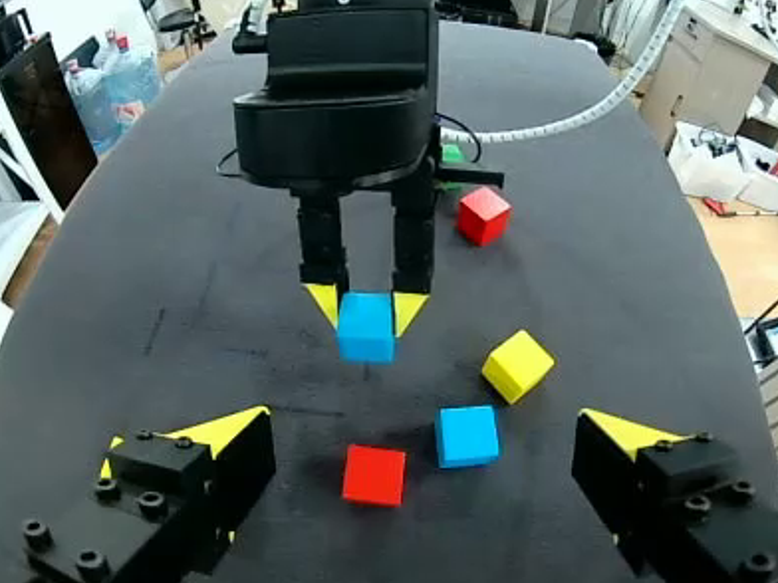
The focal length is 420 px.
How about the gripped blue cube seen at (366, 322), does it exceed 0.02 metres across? yes
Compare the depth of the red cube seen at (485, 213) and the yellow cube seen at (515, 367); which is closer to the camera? the yellow cube
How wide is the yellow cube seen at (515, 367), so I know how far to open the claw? 0.040 metres
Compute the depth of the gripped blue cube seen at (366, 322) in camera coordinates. 0.232 metres
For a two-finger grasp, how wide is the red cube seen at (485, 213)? 0.044 metres
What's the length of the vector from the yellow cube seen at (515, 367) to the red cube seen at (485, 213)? 0.129 metres
